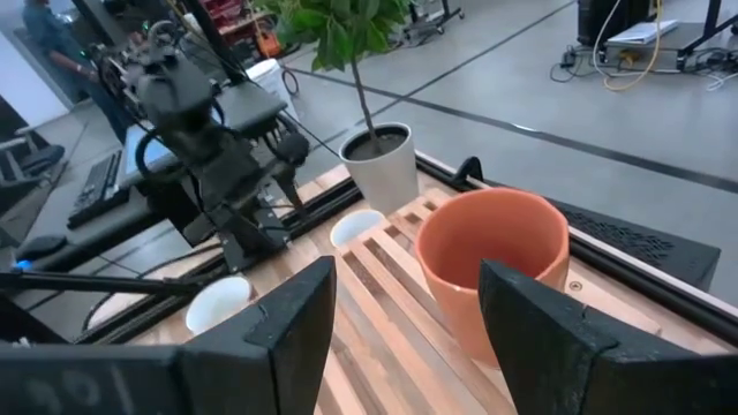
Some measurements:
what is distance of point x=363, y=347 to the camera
The camera is 0.310 m from point x=363, y=347.
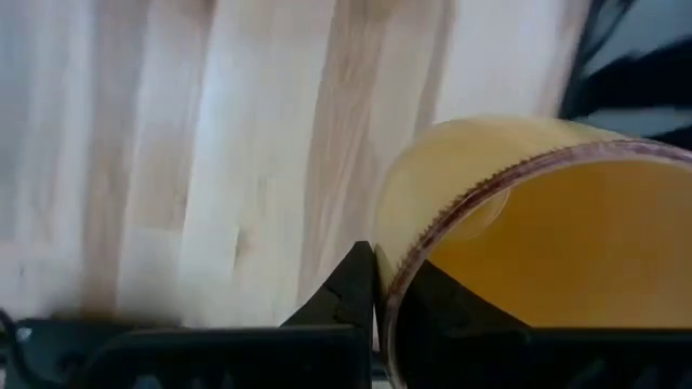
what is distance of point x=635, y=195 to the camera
The camera is 0.111 m from point x=635, y=195.
